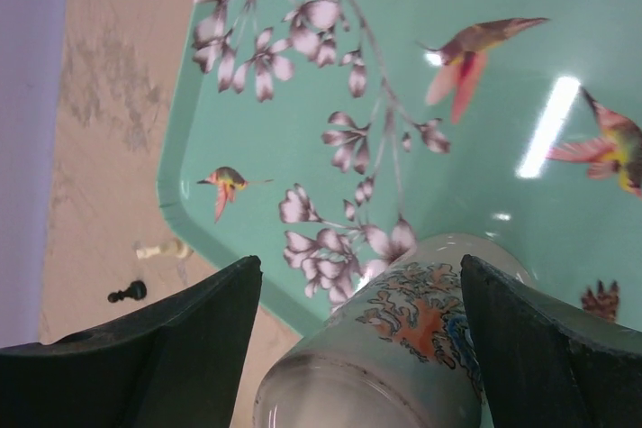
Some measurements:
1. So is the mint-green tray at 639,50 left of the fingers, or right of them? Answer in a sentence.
Compared with the jaws, the mint-green tray at 639,50 is off to the right.
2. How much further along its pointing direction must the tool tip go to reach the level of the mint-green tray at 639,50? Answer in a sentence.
Ignoring sideways offset, the mint-green tray at 639,50 is ahead of the fingertips along the approach axis by 0.10 m.
